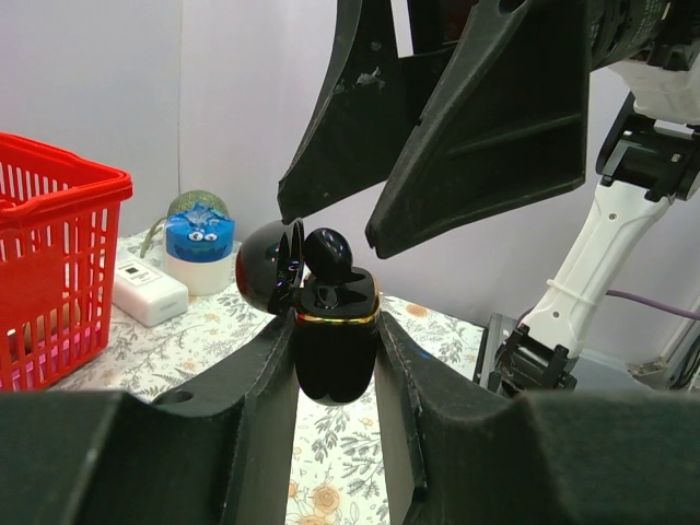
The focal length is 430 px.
**In this photo, does point [28, 361] lie less than 63 centimetres from the point the shot was taken from? (Y/N)**
Y.

**I wonder if point [143, 77] is further away from the camera than point [661, 175]. (Y/N)**
Y.

**Estimate how far from the lens point [286, 345] is. Answer in a sentence.**
In this image, the depth of point [286, 345] is roughly 10.8 centimetres.

